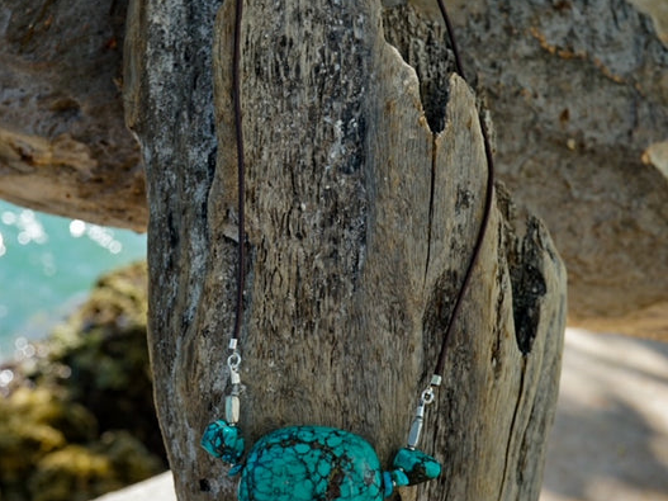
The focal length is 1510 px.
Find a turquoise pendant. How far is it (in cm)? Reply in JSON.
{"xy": [313, 482], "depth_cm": 43.1}
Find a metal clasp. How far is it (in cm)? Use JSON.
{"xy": [235, 383], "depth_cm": 44.7}
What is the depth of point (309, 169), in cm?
46.1
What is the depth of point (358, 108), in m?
0.465
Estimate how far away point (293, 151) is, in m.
0.461
